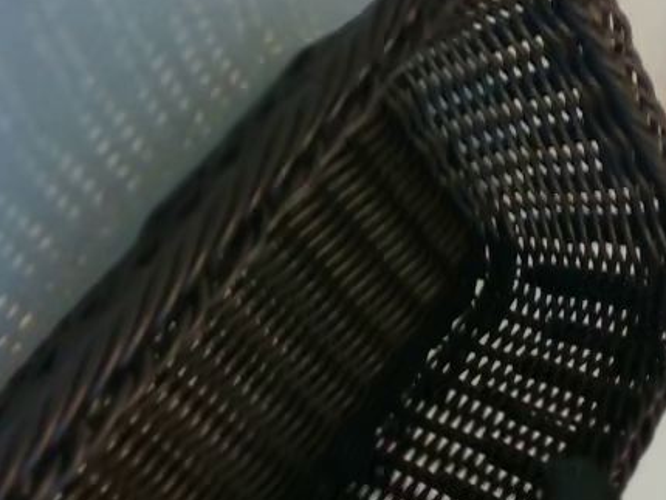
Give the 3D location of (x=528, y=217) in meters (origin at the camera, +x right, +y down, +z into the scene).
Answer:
(0.093, -0.015, 0.374)

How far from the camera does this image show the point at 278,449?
0.362 m

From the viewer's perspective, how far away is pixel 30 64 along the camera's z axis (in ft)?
0.911

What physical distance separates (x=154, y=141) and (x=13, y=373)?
9.7 centimetres

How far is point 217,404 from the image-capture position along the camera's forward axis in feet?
1.116

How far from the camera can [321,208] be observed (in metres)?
0.350

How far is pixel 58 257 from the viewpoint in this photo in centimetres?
29.6

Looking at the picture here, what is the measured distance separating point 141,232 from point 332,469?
0.155 m

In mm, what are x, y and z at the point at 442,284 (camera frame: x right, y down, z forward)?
(55, 17, 400)

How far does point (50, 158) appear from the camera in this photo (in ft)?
0.944

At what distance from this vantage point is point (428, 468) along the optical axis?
1.182 feet

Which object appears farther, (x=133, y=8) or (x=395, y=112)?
(x=395, y=112)

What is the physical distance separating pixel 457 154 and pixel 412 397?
0.389 ft

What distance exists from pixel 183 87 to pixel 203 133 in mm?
20

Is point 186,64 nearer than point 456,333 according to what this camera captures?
Yes

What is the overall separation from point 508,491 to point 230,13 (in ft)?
0.748

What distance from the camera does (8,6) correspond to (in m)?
0.270

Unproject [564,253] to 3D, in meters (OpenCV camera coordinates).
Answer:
(0.109, 0.001, 0.371)

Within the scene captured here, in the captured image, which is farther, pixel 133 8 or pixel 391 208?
pixel 391 208

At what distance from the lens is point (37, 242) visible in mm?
291

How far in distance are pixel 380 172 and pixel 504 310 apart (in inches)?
3.70
